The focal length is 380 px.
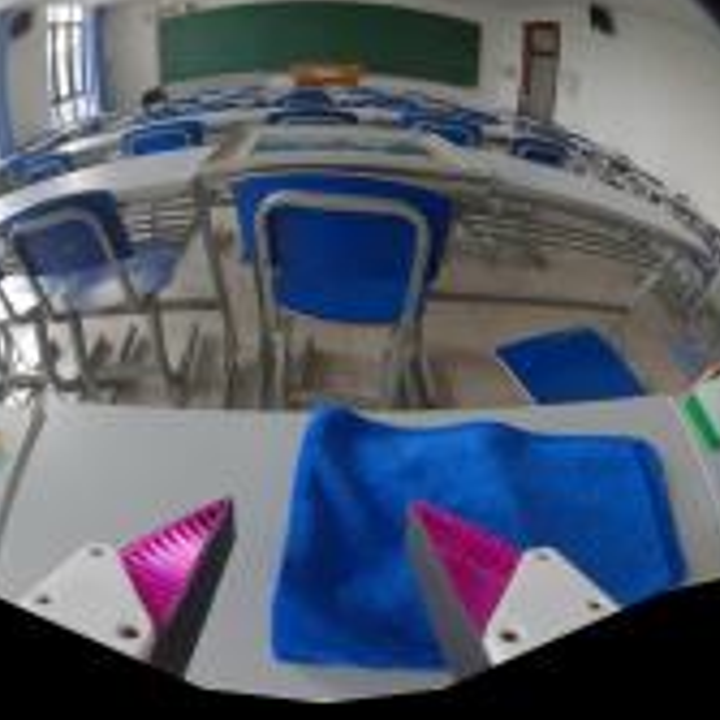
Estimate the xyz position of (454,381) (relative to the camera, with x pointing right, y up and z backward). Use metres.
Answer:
(0.363, -0.081, -1.407)

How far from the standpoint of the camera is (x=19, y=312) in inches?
31.36

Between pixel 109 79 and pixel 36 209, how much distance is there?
22.271 feet

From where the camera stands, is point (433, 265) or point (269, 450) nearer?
point (269, 450)

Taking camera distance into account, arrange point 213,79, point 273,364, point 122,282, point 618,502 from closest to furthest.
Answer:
1. point 618,502
2. point 122,282
3. point 273,364
4. point 213,79

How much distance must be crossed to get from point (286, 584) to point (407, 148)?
97.0cm

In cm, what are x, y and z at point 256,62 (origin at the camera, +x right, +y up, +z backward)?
(-155.0, 491.5, -456.0)

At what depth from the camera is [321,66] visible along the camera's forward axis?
4.10 meters

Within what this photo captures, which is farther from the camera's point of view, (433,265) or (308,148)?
(308,148)

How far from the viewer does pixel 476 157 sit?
37.56 inches

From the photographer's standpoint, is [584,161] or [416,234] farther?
[584,161]

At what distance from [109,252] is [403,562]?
83.6 cm

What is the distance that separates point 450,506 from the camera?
0.20 meters

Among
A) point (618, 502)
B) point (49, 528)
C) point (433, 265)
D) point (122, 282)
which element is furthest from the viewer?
point (122, 282)

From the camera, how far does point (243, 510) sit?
0.20 m

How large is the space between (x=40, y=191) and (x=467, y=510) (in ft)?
4.21

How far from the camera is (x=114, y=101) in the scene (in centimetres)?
434.2

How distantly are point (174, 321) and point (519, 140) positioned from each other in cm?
185.1

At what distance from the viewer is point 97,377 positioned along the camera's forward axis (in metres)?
1.00

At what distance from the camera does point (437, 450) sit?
220mm

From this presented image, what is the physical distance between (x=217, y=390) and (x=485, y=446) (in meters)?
1.20

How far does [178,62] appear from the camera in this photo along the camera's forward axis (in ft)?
13.79

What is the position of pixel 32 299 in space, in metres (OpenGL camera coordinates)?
(-1.050, 0.200, -0.859)
